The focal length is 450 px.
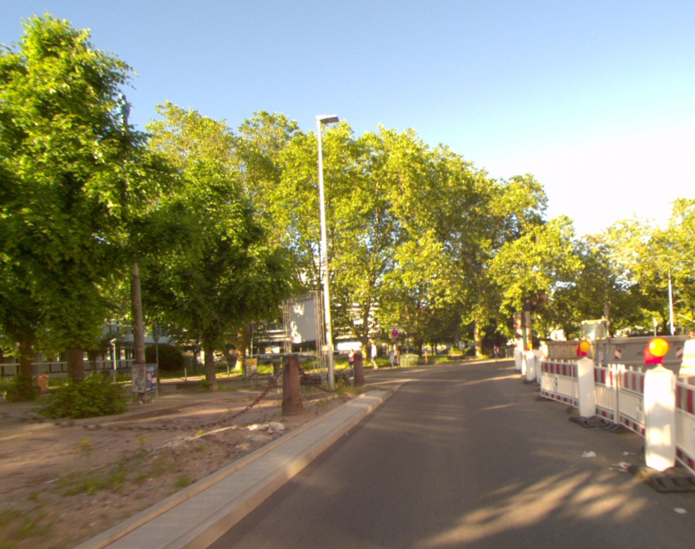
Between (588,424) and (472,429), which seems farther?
(472,429)

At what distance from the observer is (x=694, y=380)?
14774mm

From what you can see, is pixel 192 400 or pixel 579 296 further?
pixel 579 296

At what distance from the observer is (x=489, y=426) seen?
328 inches

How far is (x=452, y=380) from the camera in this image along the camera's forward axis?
1954 centimetres

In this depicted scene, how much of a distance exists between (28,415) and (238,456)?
11464 millimetres

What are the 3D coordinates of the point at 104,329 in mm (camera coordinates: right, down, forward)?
(-6132, 1585, 13582)

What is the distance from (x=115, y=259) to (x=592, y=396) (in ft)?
41.4

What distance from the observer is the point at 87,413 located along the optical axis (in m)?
12.4

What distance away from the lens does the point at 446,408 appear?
11334mm

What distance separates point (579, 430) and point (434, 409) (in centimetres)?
487

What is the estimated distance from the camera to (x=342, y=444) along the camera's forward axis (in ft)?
25.6

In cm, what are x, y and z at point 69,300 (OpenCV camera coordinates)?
(-651, 78, 1291)

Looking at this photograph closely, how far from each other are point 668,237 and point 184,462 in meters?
42.5

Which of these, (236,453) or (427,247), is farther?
(427,247)

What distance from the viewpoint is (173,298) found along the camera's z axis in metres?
19.4

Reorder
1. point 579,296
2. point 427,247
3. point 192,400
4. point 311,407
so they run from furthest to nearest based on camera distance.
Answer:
point 579,296 → point 427,247 → point 192,400 → point 311,407

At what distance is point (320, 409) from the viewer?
1126cm

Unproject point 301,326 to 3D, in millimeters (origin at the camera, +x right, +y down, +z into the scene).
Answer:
(-1526, 2033, 17863)

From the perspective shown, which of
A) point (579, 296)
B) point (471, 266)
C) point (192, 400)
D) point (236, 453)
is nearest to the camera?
point (236, 453)

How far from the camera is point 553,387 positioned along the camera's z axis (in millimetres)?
9866

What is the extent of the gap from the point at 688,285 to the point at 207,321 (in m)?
45.3

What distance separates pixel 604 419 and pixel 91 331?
12.6m
